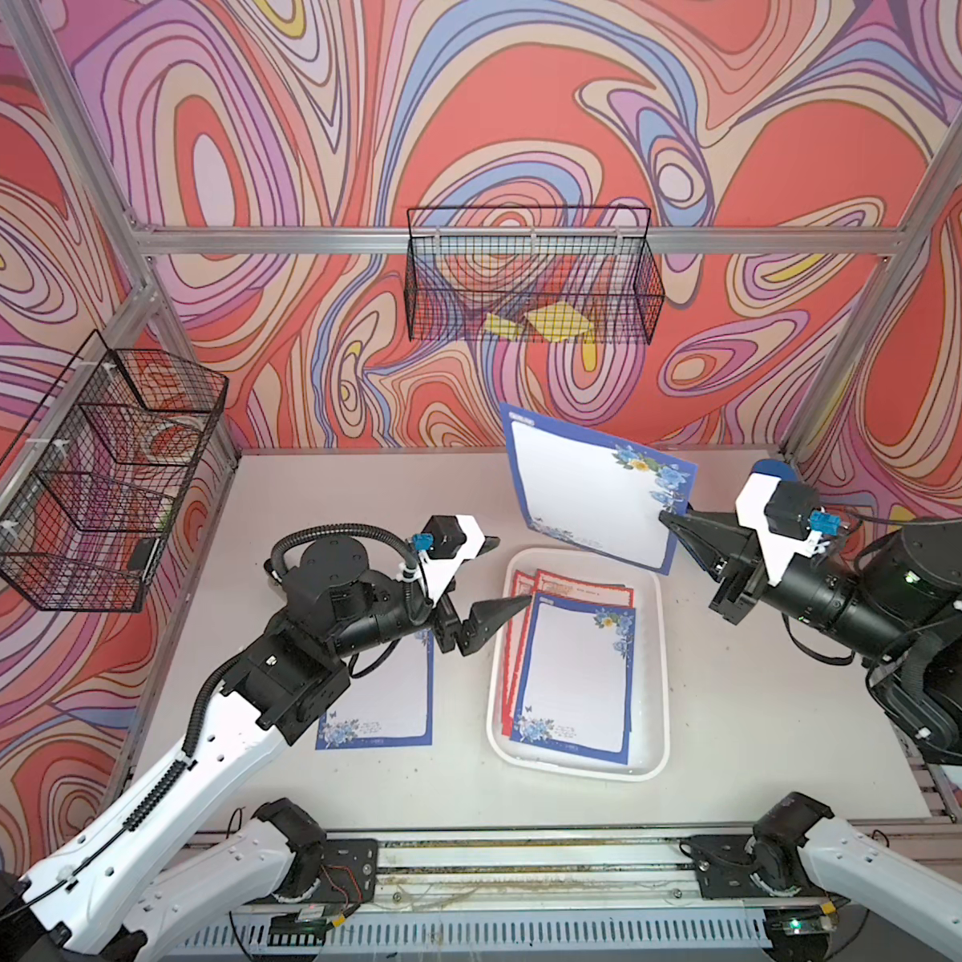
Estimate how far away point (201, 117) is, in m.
0.80
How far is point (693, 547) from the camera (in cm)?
52.7
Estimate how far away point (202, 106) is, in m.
0.79
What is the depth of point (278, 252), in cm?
95.5
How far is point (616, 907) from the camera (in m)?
0.73
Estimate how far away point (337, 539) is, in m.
0.51
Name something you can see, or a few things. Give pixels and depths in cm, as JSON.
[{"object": "yellow sticky note", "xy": [556, 321], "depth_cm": 92.6}, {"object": "aluminium frame rail", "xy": [147, 239], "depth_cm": 89.0}]
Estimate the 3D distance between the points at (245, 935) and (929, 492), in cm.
111.0
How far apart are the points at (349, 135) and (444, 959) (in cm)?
107.6
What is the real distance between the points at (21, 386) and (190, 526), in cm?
43.4
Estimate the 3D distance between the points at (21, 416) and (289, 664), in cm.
48.6
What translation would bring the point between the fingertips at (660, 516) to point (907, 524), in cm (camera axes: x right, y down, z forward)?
13.1, 0.3, -12.9
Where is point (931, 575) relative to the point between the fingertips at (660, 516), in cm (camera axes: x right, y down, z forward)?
12.9, 3.5, -15.4
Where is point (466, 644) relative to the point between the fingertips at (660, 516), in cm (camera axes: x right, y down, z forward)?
-17.8, 12.2, 2.9
